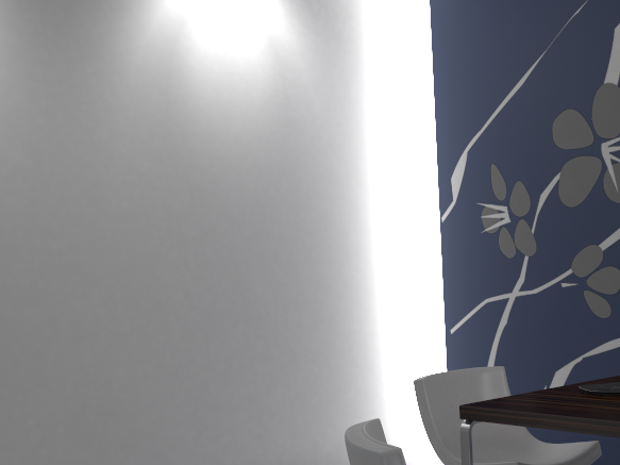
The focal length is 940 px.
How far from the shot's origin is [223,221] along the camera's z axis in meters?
5.44

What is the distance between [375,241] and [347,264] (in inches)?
11.4

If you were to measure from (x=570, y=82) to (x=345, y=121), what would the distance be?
147 centimetres

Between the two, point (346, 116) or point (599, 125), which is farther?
point (346, 116)

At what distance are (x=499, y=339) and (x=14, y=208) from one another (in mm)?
2851

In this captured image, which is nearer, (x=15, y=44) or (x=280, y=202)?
(x=15, y=44)

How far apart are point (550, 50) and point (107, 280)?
2.76 m

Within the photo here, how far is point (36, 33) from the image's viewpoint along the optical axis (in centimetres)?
486

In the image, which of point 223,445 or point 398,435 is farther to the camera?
point 398,435

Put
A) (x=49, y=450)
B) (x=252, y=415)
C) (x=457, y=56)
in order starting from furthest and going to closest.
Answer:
(x=457, y=56) > (x=252, y=415) > (x=49, y=450)

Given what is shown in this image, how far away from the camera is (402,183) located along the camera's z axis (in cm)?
629

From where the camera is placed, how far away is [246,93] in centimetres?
559

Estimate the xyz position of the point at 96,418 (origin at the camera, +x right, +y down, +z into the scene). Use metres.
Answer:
(-1.09, 0.96, 4.89)

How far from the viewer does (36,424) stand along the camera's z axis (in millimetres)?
4707

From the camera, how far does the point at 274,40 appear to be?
5.74 m

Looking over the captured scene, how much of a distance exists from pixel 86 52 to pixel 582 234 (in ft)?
9.24

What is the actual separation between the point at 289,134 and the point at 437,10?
4.22ft

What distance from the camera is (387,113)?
6.25 meters

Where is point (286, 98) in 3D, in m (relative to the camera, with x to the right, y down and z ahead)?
(-0.14, -0.80, 5.76)

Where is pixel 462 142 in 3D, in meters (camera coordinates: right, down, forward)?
(0.95, -0.57, 5.90)

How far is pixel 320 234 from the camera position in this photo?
19.2ft

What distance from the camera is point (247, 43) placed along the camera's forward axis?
562 cm

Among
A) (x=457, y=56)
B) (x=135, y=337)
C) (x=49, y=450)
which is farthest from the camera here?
(x=457, y=56)
